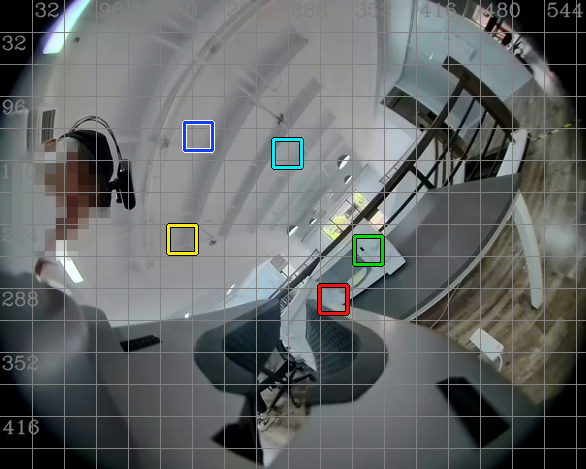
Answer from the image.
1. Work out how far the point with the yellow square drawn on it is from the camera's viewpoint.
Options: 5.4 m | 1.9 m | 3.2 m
3.2 m
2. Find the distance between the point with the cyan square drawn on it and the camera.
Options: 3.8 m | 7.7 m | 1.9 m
3.8 m
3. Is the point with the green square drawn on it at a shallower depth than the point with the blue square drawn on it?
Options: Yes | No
Yes
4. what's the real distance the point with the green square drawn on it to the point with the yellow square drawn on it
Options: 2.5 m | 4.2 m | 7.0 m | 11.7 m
4.2 m
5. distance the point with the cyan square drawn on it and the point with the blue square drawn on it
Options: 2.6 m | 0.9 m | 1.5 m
2.6 m
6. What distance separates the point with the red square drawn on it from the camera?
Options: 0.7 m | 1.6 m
0.7 m
